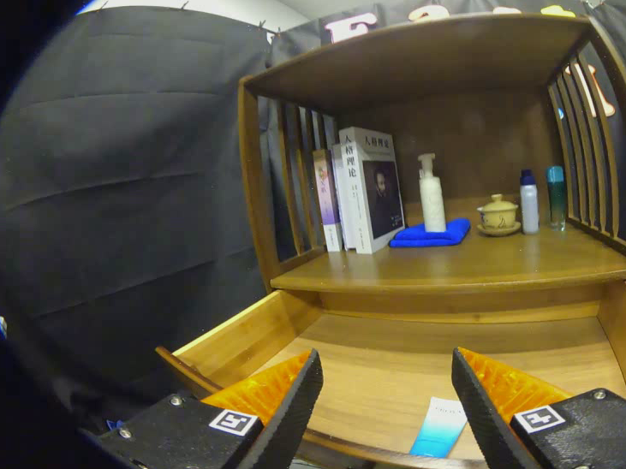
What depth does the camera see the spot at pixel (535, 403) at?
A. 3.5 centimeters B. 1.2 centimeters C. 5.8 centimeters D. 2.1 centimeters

C. 5.8 centimeters

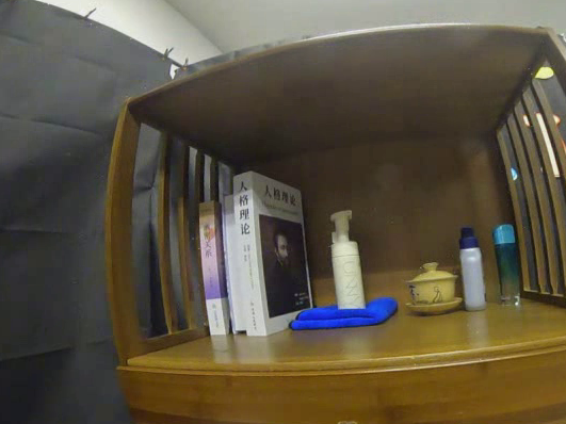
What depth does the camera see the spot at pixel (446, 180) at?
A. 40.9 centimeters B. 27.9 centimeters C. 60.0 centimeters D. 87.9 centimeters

C. 60.0 centimeters

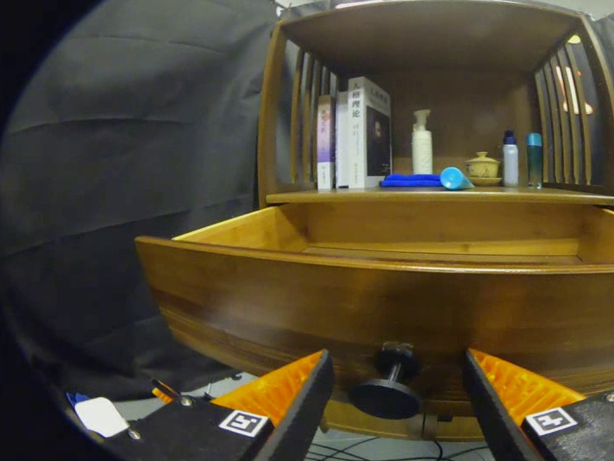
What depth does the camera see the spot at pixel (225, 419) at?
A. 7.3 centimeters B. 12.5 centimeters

A. 7.3 centimeters

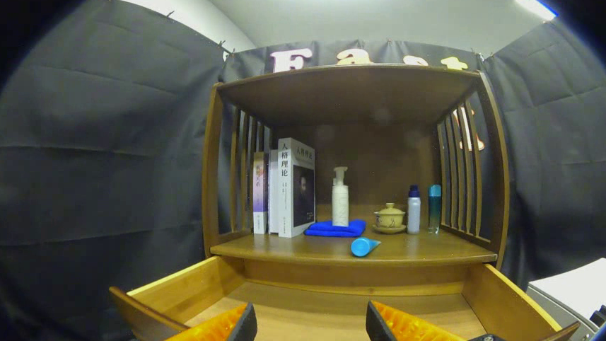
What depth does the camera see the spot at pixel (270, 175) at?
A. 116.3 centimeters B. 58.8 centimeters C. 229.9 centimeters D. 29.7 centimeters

B. 58.8 centimeters

